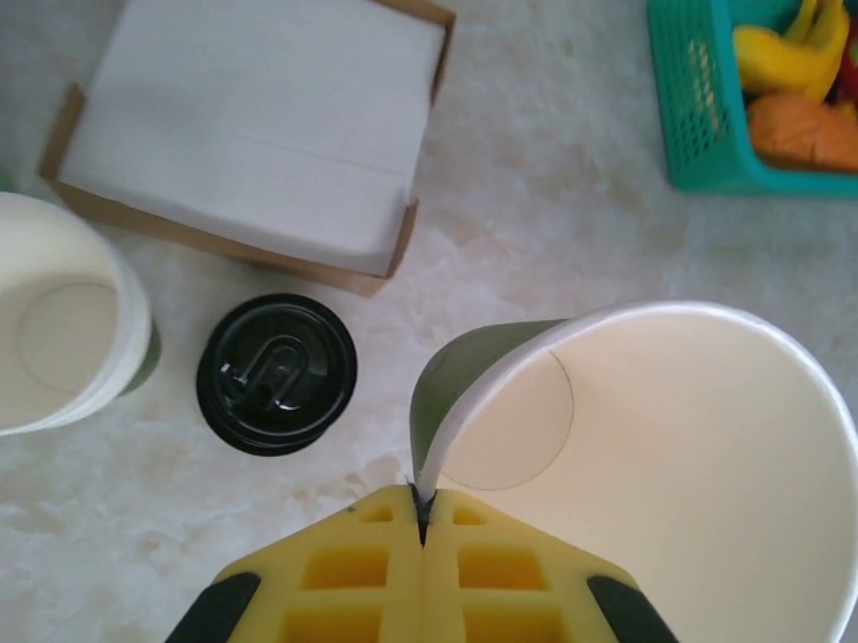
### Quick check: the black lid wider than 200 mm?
No.

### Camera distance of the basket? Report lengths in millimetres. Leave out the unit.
424

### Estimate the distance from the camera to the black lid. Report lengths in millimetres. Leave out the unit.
329

